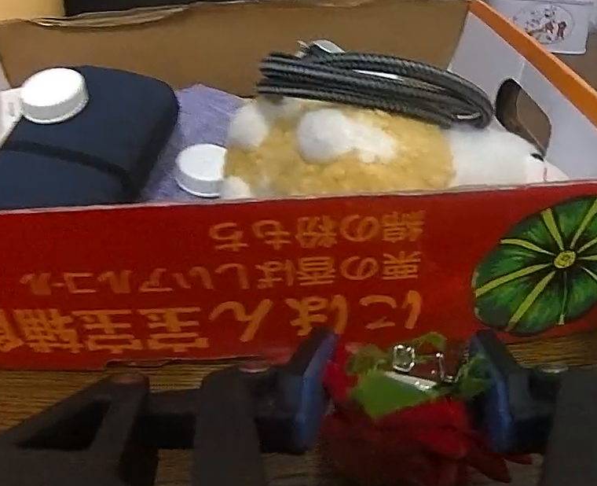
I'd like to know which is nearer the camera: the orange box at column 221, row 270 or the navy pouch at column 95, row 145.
the orange box
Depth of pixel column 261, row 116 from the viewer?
about 0.213 metres
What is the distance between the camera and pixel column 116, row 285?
about 0.169 metres
